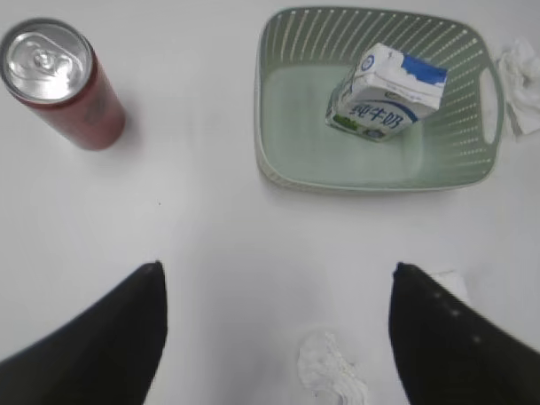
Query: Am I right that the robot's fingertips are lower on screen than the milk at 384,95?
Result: yes
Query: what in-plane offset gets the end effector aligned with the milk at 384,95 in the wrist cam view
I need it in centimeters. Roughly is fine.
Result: right 9 centimetres and up 1 centimetre
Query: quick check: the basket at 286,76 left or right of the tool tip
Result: right
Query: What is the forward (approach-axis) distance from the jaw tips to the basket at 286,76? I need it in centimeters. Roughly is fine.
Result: 37 centimetres
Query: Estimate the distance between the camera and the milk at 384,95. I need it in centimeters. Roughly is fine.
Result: 37 centimetres
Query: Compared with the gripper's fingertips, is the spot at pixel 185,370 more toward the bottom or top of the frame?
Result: bottom
